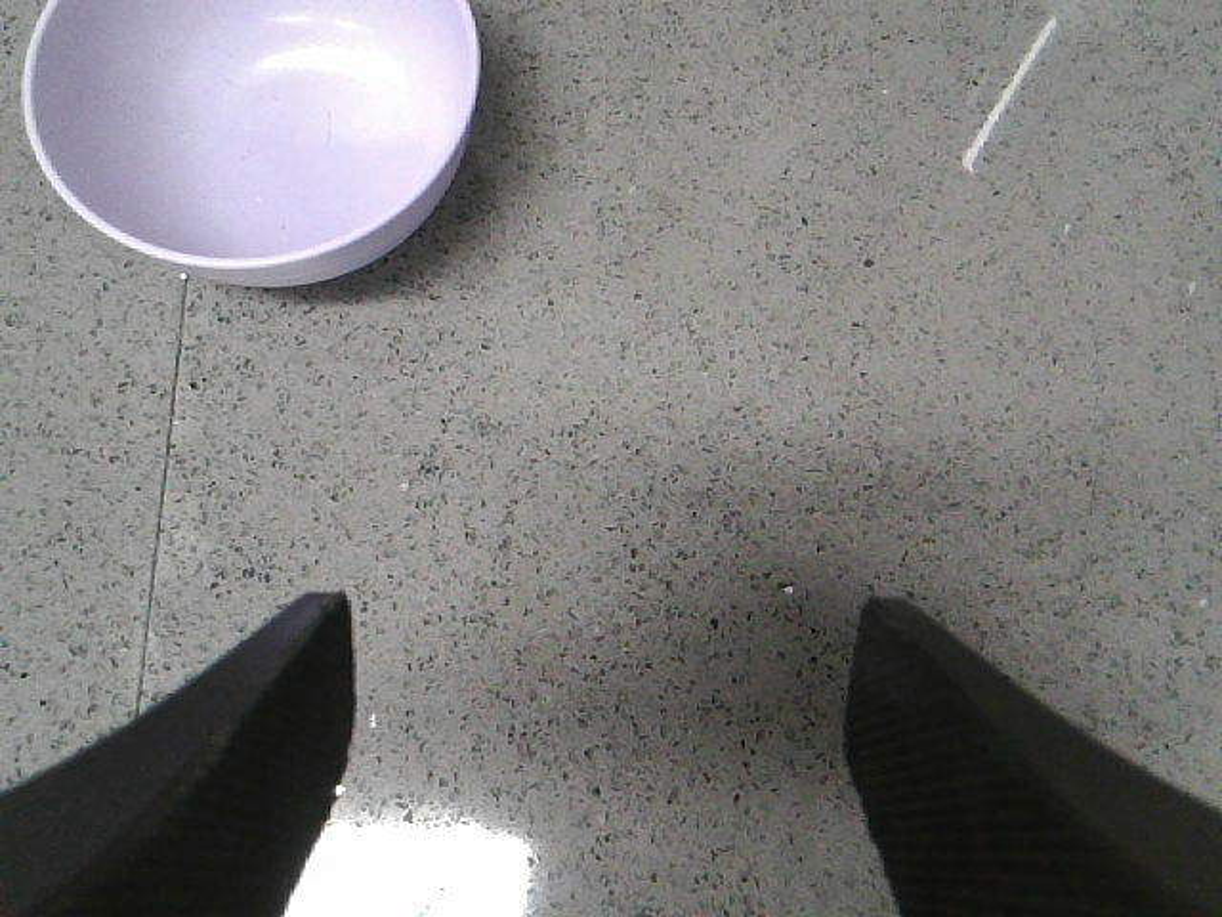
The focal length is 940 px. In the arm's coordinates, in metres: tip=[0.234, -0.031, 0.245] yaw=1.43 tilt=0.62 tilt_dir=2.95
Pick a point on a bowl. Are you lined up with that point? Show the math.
Bowl: at (252, 142)
Where the gripper would land if lowered straight down: (573, 663)
Gap right in the image ≈ -0.115 m
Gap up in the image ≈ 0.174 m
Image right, in the arm's axes = (cos(yaw), sin(yaw)) = (cos(1.43), sin(1.43)) = (0.140, 0.990)
Image up, in the arm's axes = (-sin(yaw), cos(yaw)) = (-0.990, 0.140)
Move = gap right × image right + gap up × image up = -0.115 × (0.140, 0.990) + 0.174 × (-0.990, 0.140) = (-0.188, -0.089) m
Target = tip + move = (0.234, -0.031) + (-0.188, -0.089) = (0.046, -0.120) m
Distance to move = √((-0.188)² + (-0.089)²) = 0.208 m
Lined up (within 0.02 m)? 0.208 ≥ 0.02, so no
